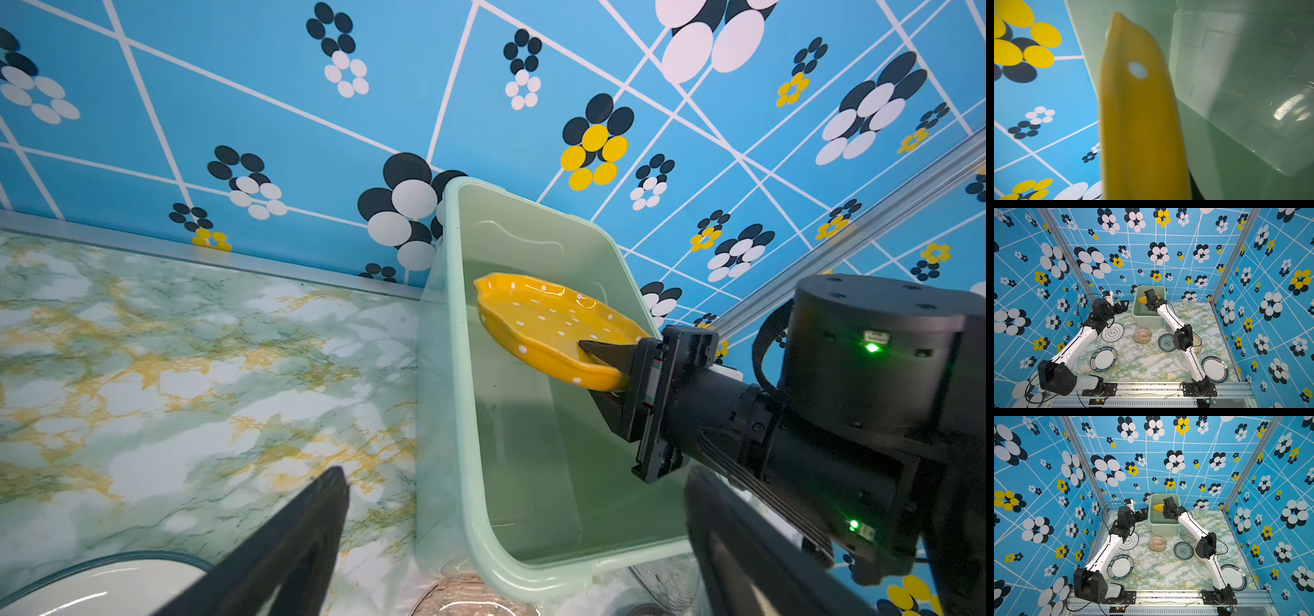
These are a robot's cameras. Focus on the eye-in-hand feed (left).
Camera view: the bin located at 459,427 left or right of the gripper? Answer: left
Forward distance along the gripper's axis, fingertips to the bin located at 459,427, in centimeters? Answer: 9.7
